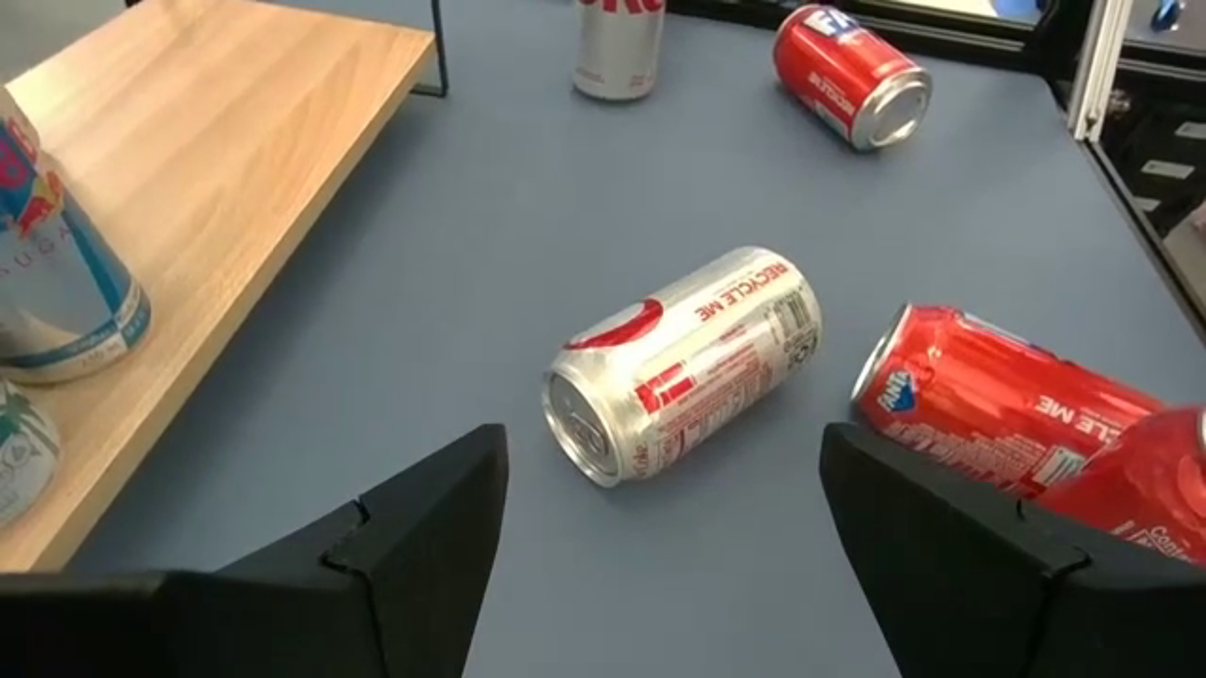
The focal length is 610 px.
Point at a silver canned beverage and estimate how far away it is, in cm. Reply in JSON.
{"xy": [651, 379], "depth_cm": 22.7}
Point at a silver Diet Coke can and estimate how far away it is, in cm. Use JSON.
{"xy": [626, 53], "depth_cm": 43.1}
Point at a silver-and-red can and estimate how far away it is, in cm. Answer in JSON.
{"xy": [856, 81], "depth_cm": 42.2}
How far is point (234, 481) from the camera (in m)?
0.25
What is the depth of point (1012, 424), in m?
0.24
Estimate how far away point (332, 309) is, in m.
0.31
